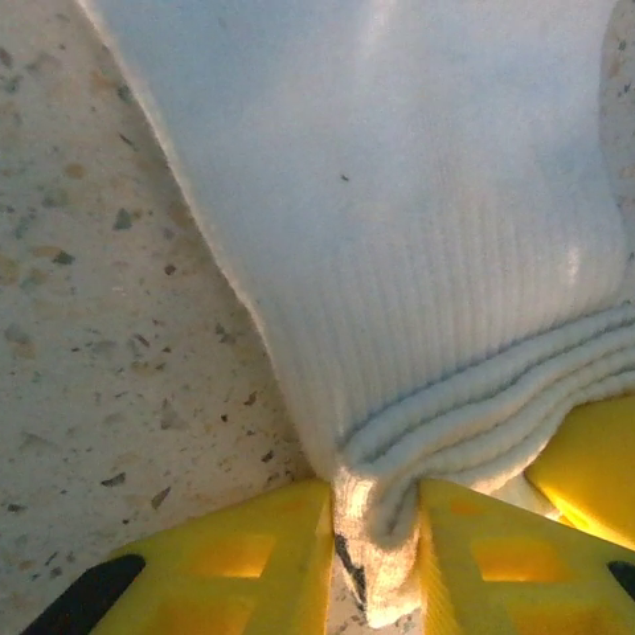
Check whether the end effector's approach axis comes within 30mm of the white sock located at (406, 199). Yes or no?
no
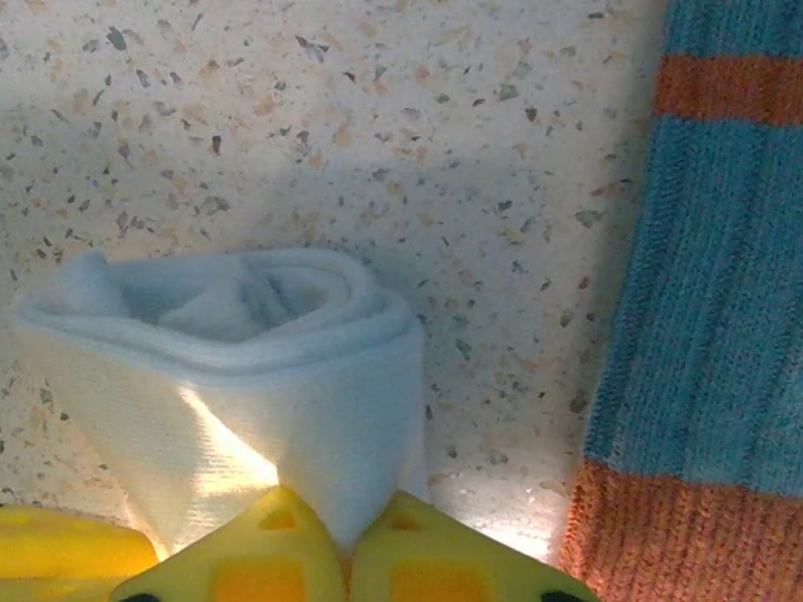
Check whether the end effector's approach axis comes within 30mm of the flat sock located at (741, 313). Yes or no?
no
